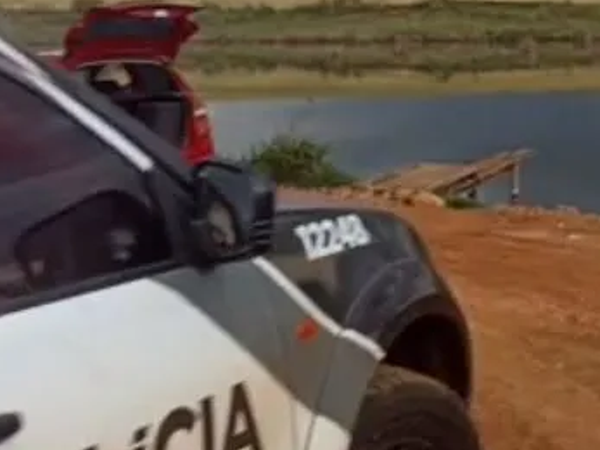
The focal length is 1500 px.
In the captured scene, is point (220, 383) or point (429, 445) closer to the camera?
point (220, 383)

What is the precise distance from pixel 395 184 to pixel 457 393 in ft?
39.6

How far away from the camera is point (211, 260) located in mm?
2750

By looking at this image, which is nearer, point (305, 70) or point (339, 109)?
point (339, 109)

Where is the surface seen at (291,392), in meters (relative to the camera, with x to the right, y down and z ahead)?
(-0.02, 0.32, 2.91)

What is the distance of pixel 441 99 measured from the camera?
3963 centimetres

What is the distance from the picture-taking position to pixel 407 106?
37350 mm

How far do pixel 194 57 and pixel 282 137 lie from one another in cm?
4188

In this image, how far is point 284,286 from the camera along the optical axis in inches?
118

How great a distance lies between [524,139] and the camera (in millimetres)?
29114

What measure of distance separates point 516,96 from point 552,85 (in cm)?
409

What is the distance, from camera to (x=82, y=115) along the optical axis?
2.68m

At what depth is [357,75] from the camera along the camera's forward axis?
165 feet

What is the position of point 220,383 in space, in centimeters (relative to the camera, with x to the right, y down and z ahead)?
(-14, 28, 266)

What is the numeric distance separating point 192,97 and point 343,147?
64.6 ft

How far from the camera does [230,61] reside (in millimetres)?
57381

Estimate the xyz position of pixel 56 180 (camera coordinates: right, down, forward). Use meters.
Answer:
(-0.41, -0.08, 2.59)

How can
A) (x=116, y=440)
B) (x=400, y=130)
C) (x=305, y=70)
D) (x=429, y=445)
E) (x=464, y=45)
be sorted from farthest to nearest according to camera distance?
(x=464, y=45)
(x=305, y=70)
(x=400, y=130)
(x=429, y=445)
(x=116, y=440)

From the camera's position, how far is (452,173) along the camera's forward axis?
17.3 m

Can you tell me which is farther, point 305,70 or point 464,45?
point 464,45

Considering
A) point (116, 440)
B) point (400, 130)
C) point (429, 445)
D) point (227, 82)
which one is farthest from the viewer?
point (227, 82)

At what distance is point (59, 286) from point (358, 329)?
3.07 ft

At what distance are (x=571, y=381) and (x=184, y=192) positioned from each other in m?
3.58
